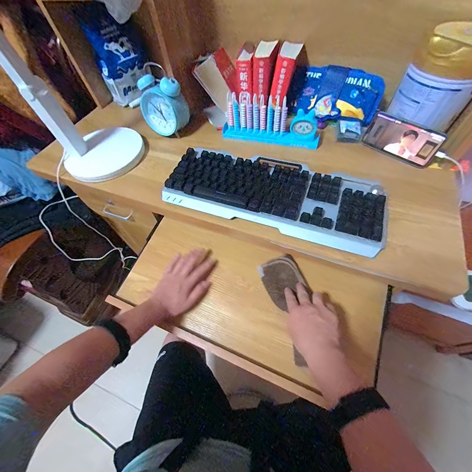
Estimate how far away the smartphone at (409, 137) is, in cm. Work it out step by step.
Edges: (368, 126), (436, 153)
Real span across the view ≈ 16.1 cm
Span in the image = √((436 − 368)² + (153 − 126)²) = 73 px
Focal length ≈ 230 px
Distance = focal length × real span ÷ span in the image = 230 × 16.1 ÷ 73 = 50.7 cm
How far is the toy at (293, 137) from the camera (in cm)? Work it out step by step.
Edges: (226, 119), (320, 135)
Real span across the view ≈ 23.3 cm
Span in the image = √((320 − 226)² + (135 − 119)²) = 95 px
Distance = focal length × real span ÷ span in the image = 230 × 23.3 ÷ 95 = 56.4 cm
